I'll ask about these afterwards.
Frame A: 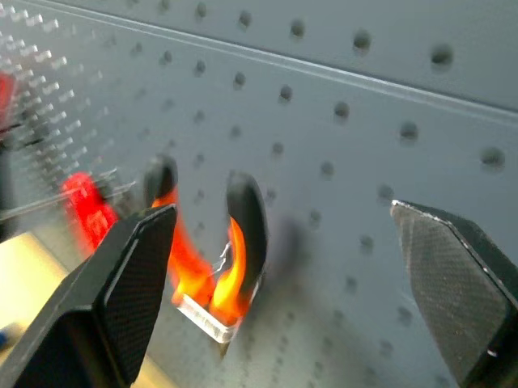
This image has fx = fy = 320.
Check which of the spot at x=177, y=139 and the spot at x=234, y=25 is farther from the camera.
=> The spot at x=177, y=139.
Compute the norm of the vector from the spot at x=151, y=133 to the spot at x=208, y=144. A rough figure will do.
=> 0.04 meters.
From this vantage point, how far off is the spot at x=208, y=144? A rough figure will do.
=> 0.16 meters.
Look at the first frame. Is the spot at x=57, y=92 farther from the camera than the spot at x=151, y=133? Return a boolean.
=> True
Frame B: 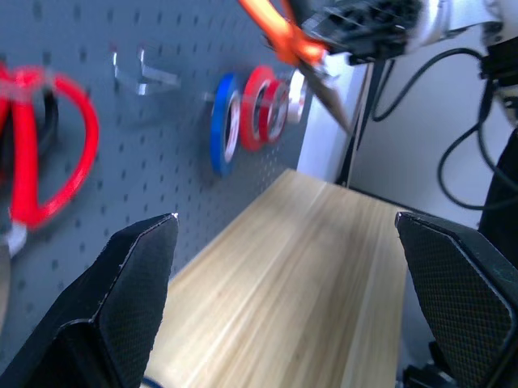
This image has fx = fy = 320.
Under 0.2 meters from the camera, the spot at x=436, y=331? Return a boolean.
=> True
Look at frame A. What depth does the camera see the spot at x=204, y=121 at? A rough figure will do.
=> 0.15 meters.
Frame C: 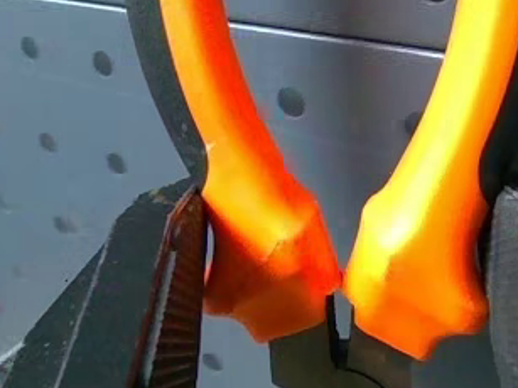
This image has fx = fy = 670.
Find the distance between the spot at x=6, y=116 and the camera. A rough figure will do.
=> 0.17 meters.
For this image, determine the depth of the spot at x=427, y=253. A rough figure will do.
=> 0.08 meters.
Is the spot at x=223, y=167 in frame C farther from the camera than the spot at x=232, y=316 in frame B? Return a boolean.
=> False
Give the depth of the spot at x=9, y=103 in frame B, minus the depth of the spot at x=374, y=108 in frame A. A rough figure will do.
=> 0.03 meters.
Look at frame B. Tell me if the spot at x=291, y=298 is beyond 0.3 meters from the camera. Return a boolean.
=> True
